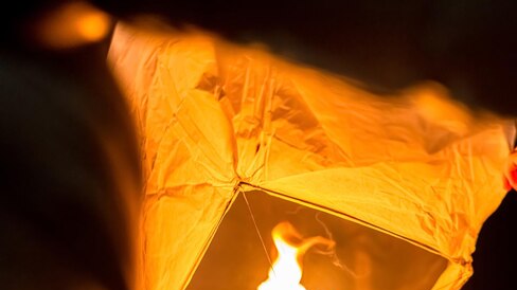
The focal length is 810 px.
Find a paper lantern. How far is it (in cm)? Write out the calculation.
Location: (306, 181)
Edges: (144, 162), (468, 260)
Span in pixels = sqrt((468 - 144)^2 + (260 - 162)^2) = 338 px
Real span ≈ 42.8 cm
Distance = focal length * real span / span in pixels = 810 * 42.8 / 338 = 102.6 cm
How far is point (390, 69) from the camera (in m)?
1.29
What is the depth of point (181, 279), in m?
1.07
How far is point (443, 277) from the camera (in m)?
1.09
